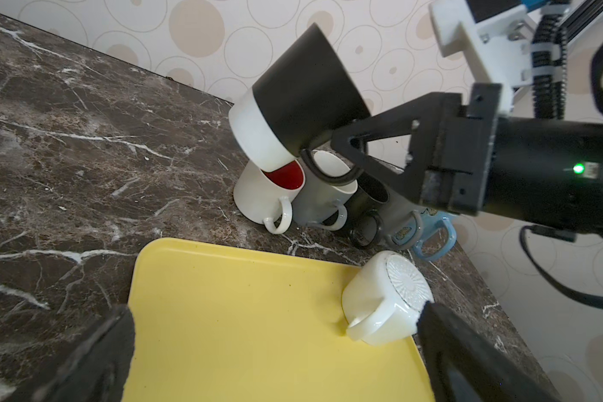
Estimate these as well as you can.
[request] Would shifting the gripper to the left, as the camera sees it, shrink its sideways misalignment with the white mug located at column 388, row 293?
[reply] No
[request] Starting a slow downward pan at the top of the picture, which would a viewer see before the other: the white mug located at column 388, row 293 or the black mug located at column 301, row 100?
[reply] The black mug
